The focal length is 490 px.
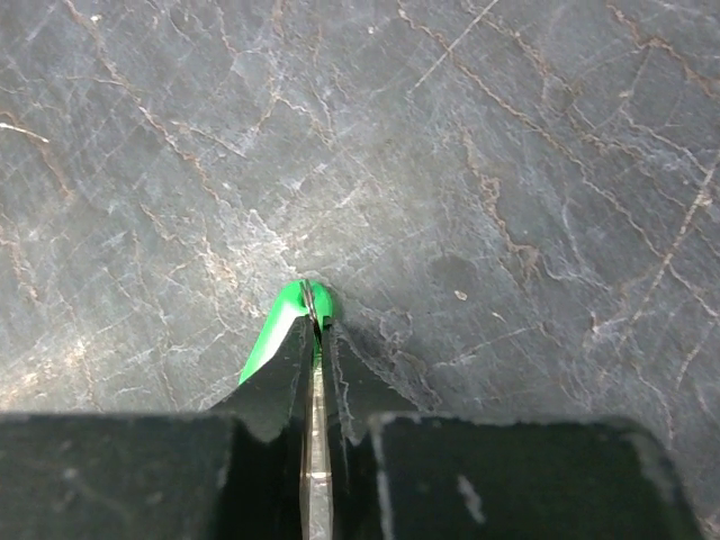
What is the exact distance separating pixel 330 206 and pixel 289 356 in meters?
0.069

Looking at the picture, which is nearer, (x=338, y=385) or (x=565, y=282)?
(x=338, y=385)

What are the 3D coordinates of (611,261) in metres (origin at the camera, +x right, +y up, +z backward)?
(0.070, 0.002, -0.141)

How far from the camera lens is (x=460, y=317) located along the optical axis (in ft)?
0.492

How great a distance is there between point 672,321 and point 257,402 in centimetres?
11.5

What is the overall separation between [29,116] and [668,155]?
0.793 feet

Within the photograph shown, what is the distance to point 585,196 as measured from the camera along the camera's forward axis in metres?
0.145

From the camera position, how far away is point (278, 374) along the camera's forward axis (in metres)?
0.097

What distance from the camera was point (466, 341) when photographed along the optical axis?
0.488 feet

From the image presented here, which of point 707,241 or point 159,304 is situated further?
point 159,304

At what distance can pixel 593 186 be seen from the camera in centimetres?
14.4

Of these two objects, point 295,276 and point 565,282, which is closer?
point 565,282

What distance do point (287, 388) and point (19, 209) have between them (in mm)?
179

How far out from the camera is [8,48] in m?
0.210

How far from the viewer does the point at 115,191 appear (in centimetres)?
18.7

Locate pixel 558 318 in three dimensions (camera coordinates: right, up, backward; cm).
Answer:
(5.6, -1.4, -14.3)

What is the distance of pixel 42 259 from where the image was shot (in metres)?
0.193
